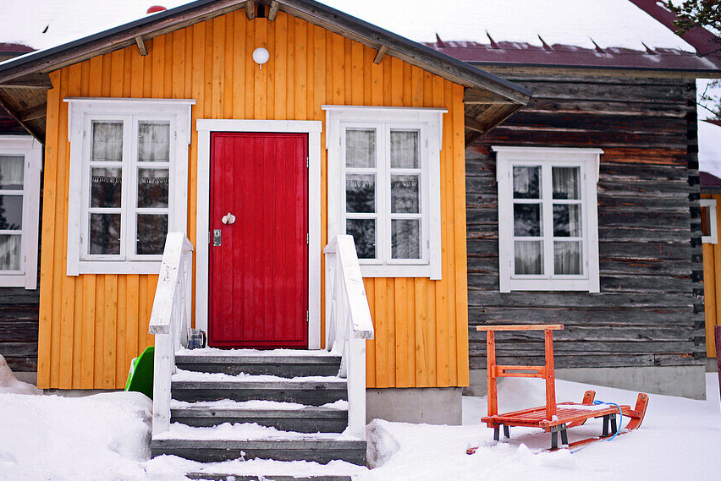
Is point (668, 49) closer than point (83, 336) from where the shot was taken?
No

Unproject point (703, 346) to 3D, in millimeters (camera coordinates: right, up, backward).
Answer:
(4856, -1495, -10332)

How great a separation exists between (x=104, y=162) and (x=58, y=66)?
100 centimetres

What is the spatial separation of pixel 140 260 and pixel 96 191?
0.82 metres

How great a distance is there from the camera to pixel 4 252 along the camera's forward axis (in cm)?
882

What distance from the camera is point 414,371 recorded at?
7.13 m

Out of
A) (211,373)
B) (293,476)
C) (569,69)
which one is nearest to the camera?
(293,476)

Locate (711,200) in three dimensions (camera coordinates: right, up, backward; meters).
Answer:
(5.61, 0.64, -11.62)

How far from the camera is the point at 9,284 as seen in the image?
28.8 ft

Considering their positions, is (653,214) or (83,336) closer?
(83,336)

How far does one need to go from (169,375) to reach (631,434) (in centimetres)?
389

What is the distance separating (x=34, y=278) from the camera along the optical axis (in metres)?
8.81

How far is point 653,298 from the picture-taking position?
32.9 ft

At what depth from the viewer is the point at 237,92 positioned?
7222 mm

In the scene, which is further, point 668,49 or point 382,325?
point 668,49

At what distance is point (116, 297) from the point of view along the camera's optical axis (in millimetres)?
6923

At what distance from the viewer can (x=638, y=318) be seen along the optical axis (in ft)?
32.8

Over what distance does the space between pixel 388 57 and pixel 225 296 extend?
9.68ft

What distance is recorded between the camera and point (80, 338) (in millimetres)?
6834

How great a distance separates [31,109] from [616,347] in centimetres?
795

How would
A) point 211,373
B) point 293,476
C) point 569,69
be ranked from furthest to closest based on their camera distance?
1. point 569,69
2. point 211,373
3. point 293,476

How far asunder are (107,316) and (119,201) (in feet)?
3.71

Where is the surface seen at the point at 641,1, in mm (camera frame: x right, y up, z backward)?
(4752, 4047, -12153)
